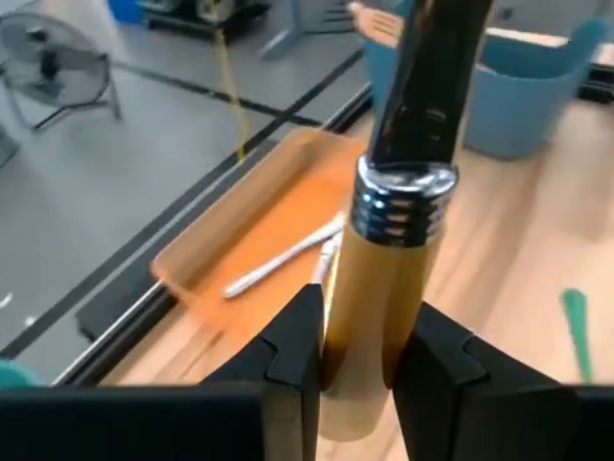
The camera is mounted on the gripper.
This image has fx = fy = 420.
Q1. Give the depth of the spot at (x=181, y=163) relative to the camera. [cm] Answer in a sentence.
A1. Along the camera's viewing axis, the spot at (x=181, y=163) is 202.8 cm out.

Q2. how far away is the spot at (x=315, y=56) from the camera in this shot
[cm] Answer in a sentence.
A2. From the viewpoint of this photo, the spot at (x=315, y=56) is 270.0 cm away.

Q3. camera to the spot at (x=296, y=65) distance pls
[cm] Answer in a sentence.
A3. The depth of the spot at (x=296, y=65) is 265.0 cm.

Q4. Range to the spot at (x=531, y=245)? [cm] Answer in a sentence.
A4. The range from the camera to the spot at (x=531, y=245) is 43.1 cm.

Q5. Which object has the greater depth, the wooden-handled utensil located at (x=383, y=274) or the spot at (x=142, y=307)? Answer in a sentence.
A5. When the wooden-handled utensil located at (x=383, y=274) and the spot at (x=142, y=307) are compared by camera distance, the farther is the spot at (x=142, y=307).

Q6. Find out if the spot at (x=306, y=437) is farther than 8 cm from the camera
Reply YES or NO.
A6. NO

